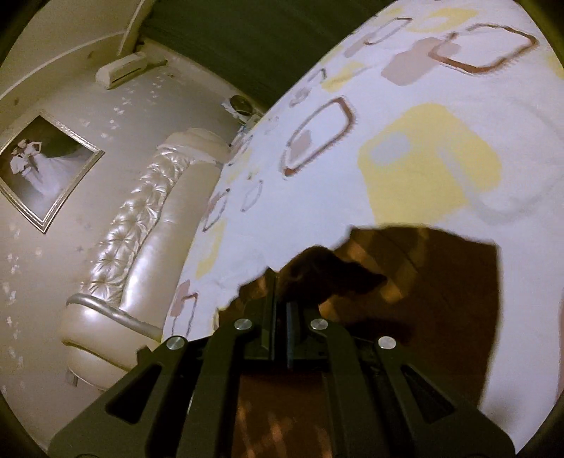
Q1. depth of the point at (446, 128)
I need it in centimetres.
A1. The camera is 19.1 cm from the point at (446, 128).

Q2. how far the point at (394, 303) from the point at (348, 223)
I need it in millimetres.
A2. Around 129 mm, point to point.

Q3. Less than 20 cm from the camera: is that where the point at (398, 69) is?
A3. No

